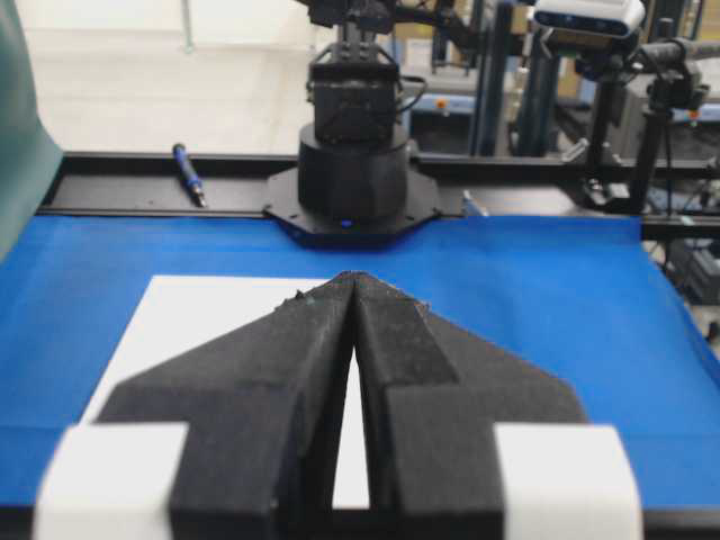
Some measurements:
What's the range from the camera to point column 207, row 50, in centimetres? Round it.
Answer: The depth is 411 centimetres.
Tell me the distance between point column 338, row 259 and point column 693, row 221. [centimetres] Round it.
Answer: About 41 centimetres, straight-line.
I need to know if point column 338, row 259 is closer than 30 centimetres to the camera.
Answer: No.
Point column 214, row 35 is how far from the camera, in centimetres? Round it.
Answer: About 394 centimetres from the camera.
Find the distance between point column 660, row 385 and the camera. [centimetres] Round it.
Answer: Close to 9 centimetres.
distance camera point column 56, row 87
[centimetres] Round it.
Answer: Around 351 centimetres.
